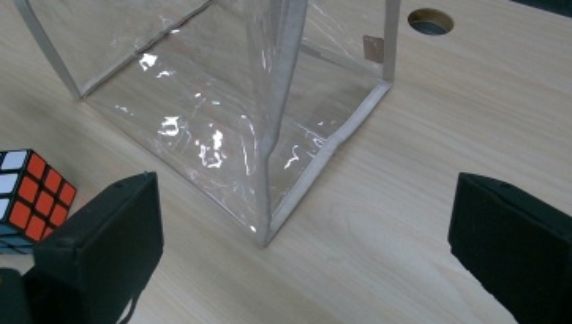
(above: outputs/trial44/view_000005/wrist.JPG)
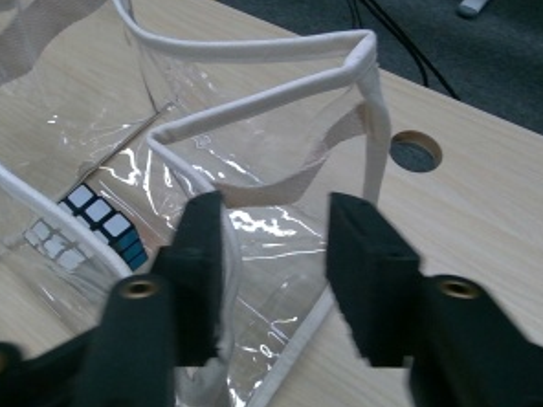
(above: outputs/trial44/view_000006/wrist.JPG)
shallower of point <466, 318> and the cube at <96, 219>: Point <466, 318>.
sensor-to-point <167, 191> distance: 14 inches.
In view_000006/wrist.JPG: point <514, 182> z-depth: 15 inches.
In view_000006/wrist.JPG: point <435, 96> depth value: 17 inches.
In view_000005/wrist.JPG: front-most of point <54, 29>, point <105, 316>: Point <105, 316>.
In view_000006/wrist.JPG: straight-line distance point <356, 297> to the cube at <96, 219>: 9 inches.
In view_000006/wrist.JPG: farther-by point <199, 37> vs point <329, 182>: 4 inches.
